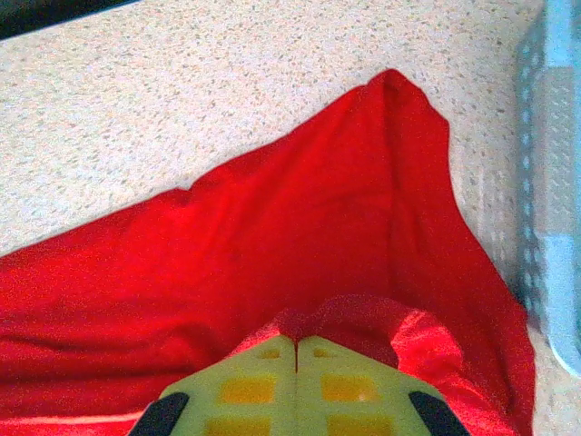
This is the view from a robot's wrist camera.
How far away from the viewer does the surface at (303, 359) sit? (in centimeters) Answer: 7.6 cm.
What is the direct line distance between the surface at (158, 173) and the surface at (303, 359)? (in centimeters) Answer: 26.7 cm.
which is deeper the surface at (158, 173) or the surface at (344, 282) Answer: The surface at (158, 173).
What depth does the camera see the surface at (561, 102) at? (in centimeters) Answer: 16.6 cm.
